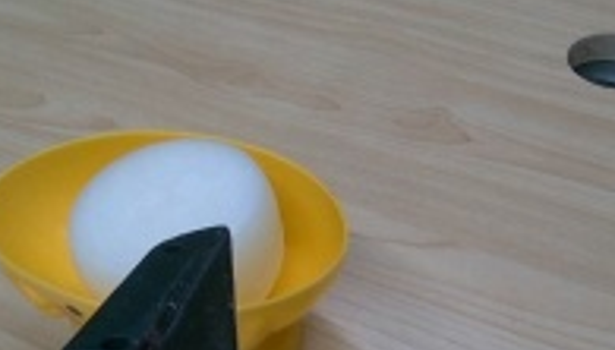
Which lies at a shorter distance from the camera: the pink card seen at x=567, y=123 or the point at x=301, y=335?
pink card not found
